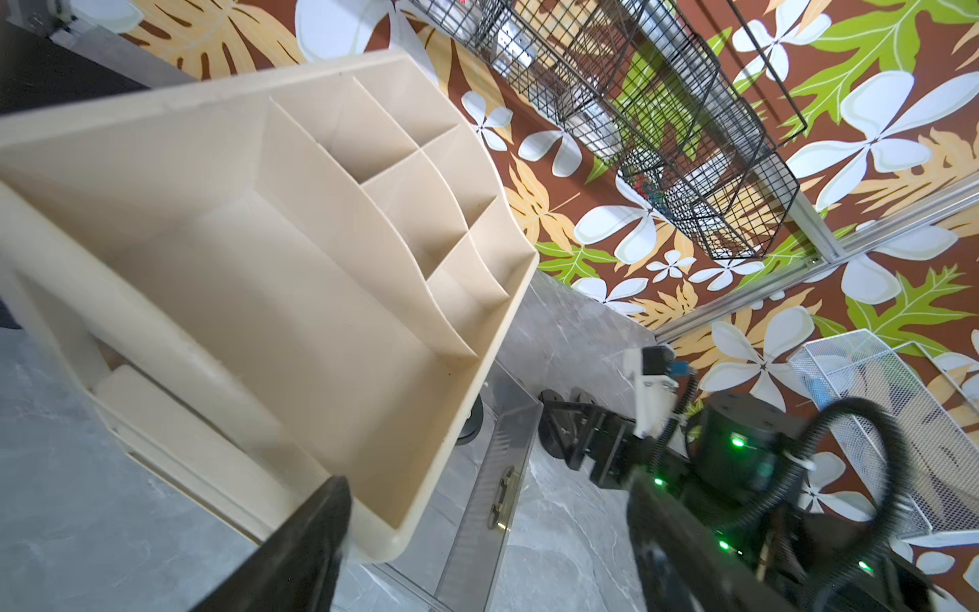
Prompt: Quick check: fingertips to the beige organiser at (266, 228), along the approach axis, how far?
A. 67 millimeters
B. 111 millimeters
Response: B

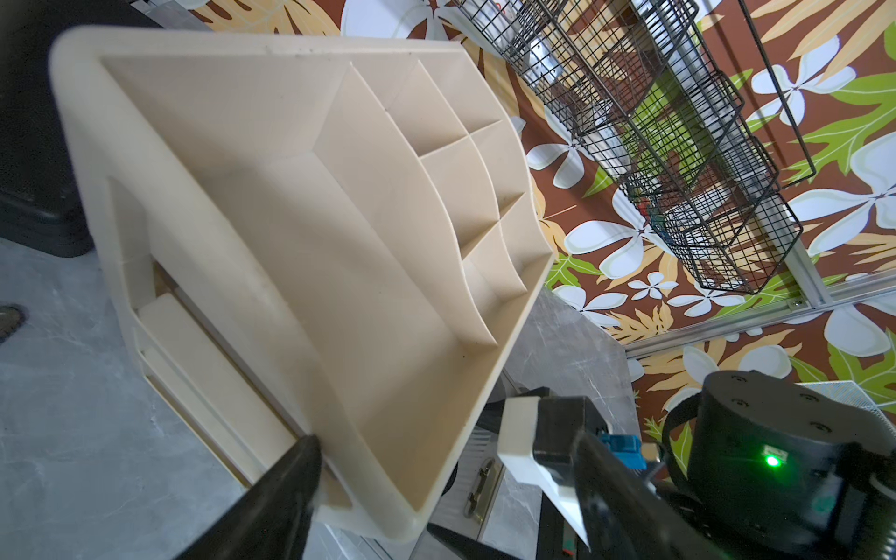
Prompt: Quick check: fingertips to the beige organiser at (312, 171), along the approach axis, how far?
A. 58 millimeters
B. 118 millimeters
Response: B

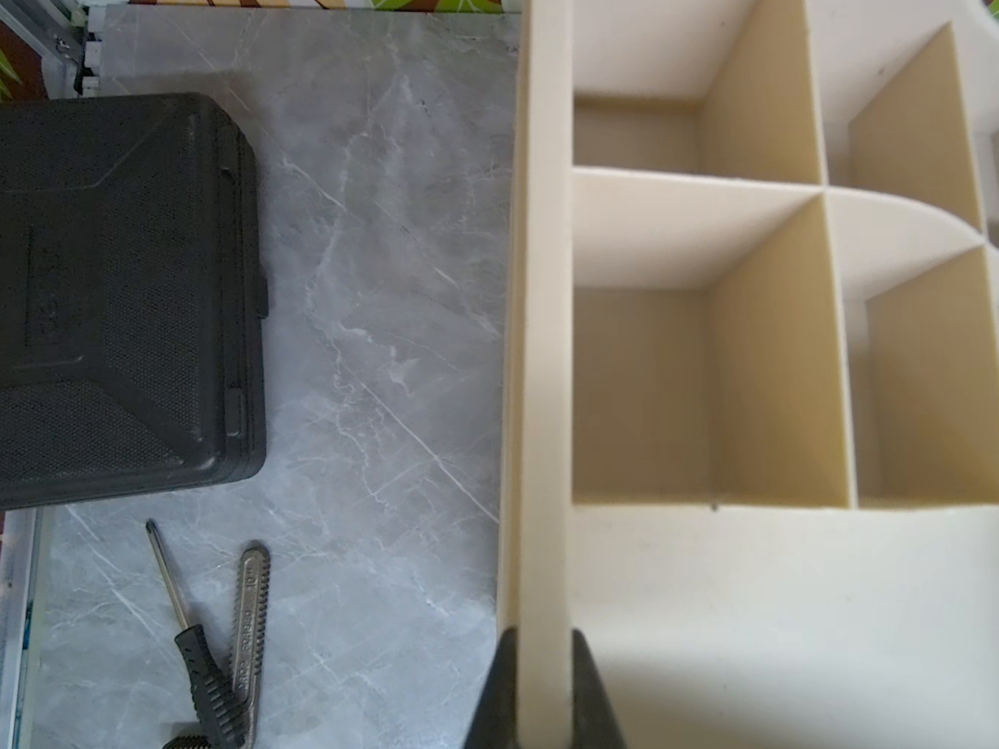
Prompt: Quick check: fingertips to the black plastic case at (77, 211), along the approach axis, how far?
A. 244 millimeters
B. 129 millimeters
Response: A

